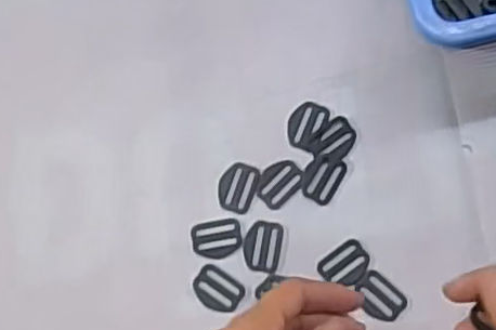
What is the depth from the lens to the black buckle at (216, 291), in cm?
45.4
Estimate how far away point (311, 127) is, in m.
0.473
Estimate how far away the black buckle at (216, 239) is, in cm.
46.5
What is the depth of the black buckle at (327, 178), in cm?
47.0
